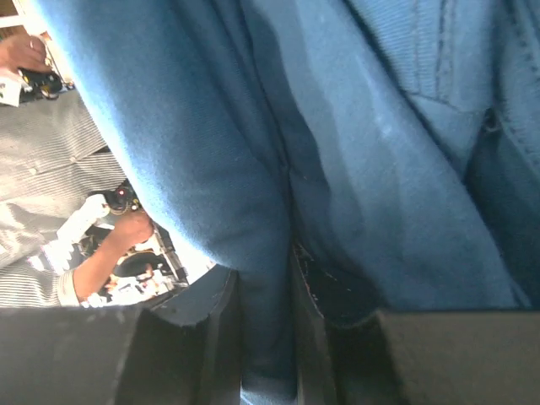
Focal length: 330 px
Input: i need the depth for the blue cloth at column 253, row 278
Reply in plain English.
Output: In camera coordinates, the blue cloth at column 253, row 278 has a depth of 11 cm.
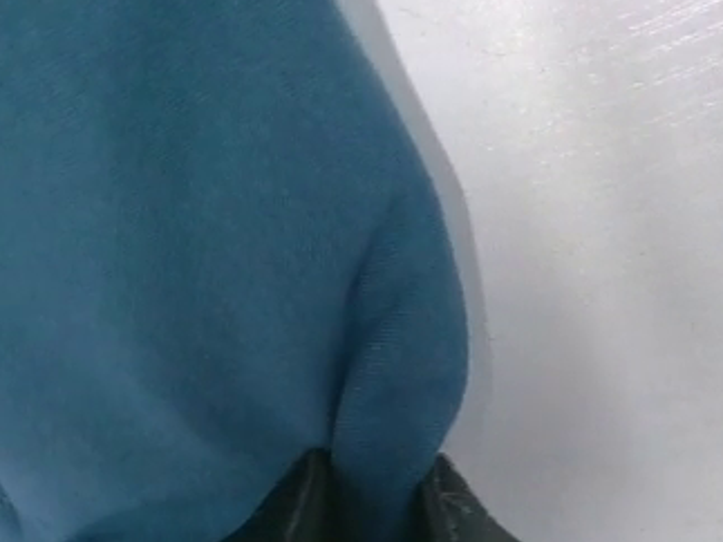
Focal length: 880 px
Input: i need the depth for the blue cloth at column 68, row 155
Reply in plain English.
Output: In camera coordinates, the blue cloth at column 68, row 155 has a depth of 13 cm.
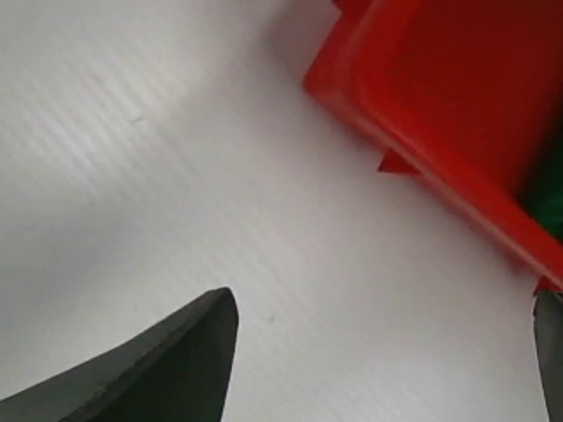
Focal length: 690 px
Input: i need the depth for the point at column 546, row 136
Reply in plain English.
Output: In camera coordinates, the point at column 546, row 136 has a depth of 41 cm.
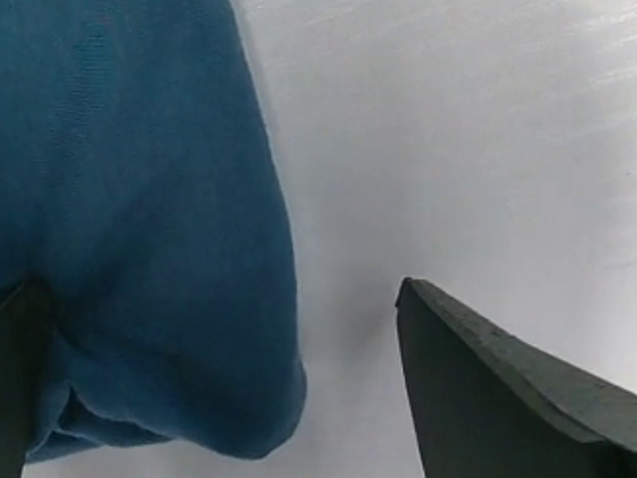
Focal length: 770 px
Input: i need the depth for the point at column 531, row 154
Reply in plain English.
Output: In camera coordinates, the point at column 531, row 154 has a depth of 14 cm.
